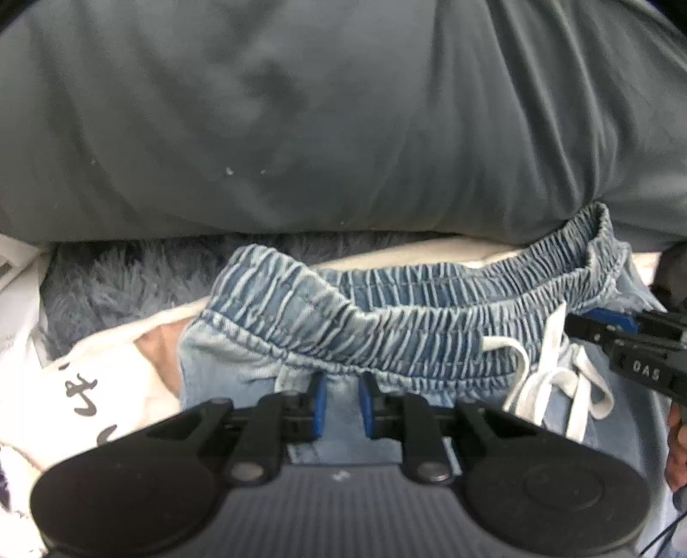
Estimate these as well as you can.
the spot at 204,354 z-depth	5.5 inches
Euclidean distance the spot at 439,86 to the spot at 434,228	3.6 inches
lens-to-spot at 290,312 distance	5.7 inches
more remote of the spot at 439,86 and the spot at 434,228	the spot at 434,228
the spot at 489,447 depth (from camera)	2.6 inches
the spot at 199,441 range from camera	2.8 inches
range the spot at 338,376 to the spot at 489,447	3.8 inches
